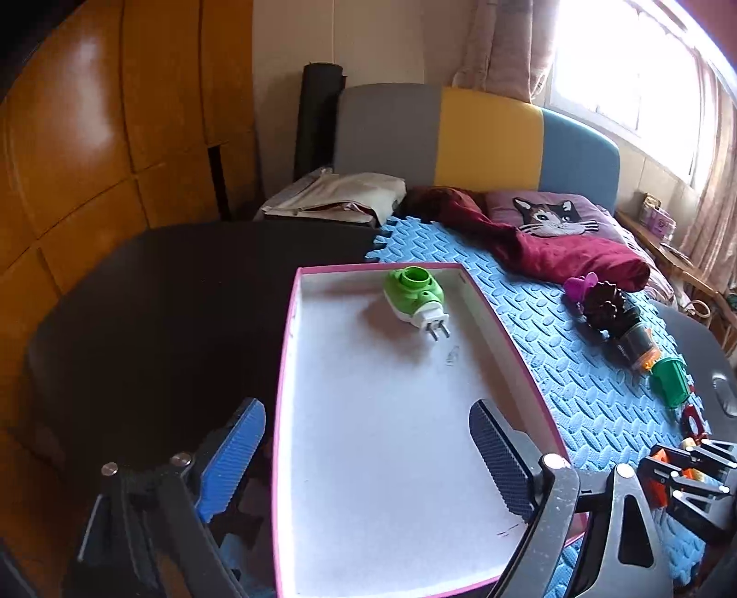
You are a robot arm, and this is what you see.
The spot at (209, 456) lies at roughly 6.9 centimetres from the camera.
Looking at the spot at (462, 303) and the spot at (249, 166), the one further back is the spot at (249, 166).
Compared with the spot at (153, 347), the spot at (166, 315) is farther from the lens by 4.5 centimetres.
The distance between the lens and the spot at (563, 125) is 63.5 centimetres.
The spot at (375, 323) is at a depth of 27.6 centimetres.
